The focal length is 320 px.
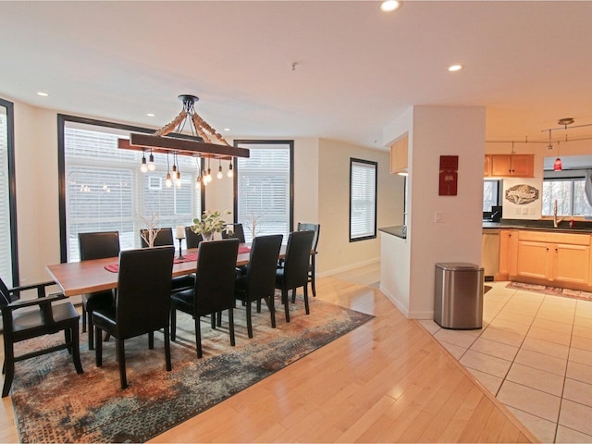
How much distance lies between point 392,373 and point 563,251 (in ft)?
13.2

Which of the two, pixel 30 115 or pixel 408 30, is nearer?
pixel 408 30

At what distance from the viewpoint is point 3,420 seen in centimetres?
205

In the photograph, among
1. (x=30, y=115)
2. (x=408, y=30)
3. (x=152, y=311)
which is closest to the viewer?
(x=408, y=30)

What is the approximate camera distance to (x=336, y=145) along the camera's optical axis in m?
5.96

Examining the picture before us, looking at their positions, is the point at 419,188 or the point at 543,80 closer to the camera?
the point at 543,80

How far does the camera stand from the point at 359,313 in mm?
3951

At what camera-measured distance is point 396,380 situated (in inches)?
97.9

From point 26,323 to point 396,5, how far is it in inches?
130

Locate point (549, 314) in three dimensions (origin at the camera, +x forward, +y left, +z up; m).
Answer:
(3.88, -3.05, -1.12)

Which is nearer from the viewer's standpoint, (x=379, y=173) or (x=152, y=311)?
(x=152, y=311)

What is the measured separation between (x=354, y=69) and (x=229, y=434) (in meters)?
2.75

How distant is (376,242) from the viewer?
23.5 ft

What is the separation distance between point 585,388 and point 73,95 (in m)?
5.27

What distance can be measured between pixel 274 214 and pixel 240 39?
377 cm

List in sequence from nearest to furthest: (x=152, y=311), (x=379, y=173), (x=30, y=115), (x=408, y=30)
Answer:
(x=408, y=30) < (x=152, y=311) < (x=30, y=115) < (x=379, y=173)

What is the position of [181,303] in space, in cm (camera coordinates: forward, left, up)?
(299, 106, -76)

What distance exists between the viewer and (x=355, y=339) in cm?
322

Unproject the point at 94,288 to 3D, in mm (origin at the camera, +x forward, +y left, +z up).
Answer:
(2373, 1478, -486)

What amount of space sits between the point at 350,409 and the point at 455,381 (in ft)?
3.03

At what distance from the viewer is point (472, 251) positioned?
12.3 ft

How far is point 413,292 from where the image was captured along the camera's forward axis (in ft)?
12.4

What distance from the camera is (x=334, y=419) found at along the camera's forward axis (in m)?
2.05
